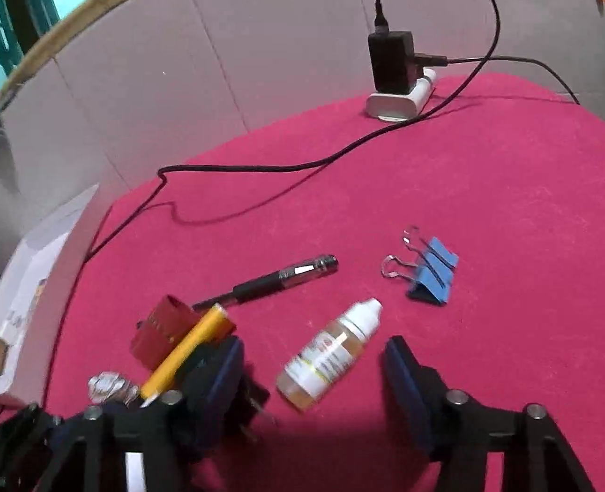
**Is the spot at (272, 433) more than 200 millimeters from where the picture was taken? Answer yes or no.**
no

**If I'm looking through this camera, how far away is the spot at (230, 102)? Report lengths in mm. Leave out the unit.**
332

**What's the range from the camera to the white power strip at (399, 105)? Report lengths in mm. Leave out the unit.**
263

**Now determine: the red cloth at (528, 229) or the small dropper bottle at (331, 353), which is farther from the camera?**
red cloth

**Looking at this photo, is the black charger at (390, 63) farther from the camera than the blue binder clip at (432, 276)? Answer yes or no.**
yes

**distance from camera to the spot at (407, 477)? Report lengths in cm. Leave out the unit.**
8.5

